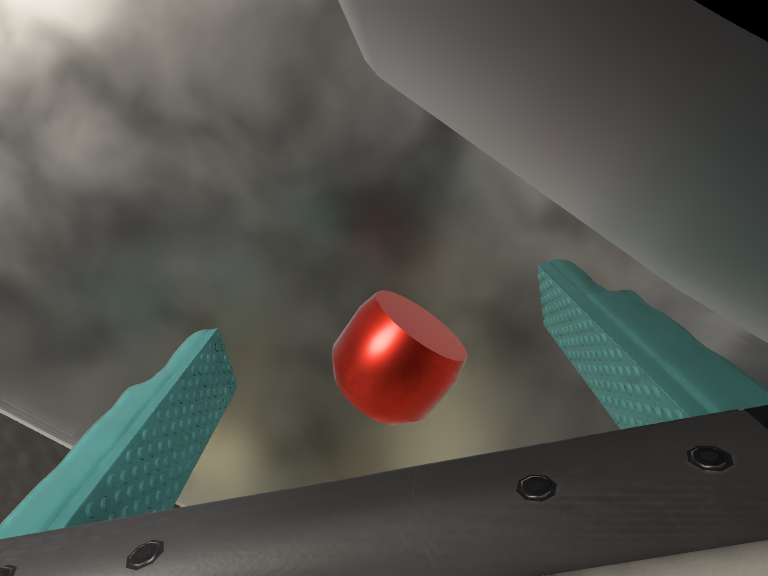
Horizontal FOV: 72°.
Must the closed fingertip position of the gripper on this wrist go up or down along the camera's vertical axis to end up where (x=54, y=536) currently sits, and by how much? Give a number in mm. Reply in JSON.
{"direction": "down", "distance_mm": 22}

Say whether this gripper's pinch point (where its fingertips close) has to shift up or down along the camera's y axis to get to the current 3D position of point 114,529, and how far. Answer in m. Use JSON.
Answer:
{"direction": "down", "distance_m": 0.020}

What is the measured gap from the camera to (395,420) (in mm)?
183

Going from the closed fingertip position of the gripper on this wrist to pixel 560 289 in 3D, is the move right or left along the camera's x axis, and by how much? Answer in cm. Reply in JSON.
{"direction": "right", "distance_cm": 5.2}

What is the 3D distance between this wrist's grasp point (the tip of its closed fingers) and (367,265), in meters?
0.097

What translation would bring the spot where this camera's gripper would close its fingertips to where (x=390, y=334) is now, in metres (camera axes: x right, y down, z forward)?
(0.003, 0.001, -0.011)

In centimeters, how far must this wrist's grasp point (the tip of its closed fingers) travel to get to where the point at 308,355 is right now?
11.9

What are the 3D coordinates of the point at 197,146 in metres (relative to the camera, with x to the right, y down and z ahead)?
(-0.092, -0.069, 0.261)

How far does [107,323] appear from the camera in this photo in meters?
0.290

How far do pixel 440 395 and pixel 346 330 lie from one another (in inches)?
1.58

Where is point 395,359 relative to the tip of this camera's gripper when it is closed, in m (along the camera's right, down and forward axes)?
(0.005, 0.009, -0.013)

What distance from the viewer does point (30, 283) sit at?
0.283m

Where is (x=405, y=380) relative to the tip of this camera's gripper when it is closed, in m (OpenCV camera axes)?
(0.008, 0.016, -0.011)

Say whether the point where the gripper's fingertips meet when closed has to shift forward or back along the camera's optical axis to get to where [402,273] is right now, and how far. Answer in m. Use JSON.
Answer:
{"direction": "forward", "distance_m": 0.094}

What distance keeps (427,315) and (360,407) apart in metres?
0.045

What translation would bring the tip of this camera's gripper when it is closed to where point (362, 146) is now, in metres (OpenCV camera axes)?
(-0.010, -0.083, 0.075)

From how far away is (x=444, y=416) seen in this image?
0.305 metres

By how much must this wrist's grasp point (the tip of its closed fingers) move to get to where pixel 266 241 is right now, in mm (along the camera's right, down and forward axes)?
(-60, -38, 90)

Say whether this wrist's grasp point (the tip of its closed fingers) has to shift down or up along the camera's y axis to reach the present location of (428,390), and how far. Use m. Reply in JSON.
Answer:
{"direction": "down", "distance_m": 0.021}

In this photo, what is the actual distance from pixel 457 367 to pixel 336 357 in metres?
0.042
